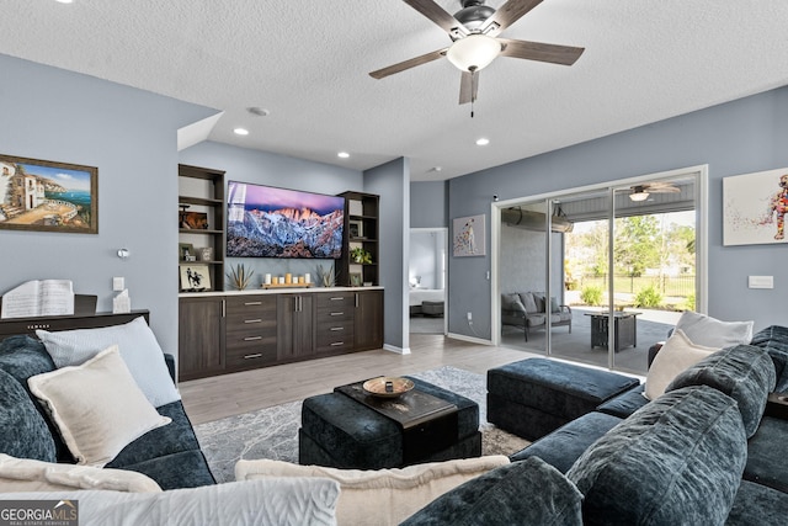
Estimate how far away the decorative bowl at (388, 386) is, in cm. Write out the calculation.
Endpoints: (362, 387), (414, 387)
Actual span ≈ 31.5 cm
Apparent span = 414 − 362 = 52 px
Focal length ≈ 370 px
Distance from the camera = focal length × actual span / apparent span = 370 × 31.5 / 52 = 224.1 cm
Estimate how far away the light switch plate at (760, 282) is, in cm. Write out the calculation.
Endpoints: (747, 282), (774, 282)
Actual span ≈ 24.1 cm
Apparent span = 774 − 747 = 27 px
Distance from the camera = focal length × actual span / apparent span = 370 × 24.1 / 27 = 330.3 cm
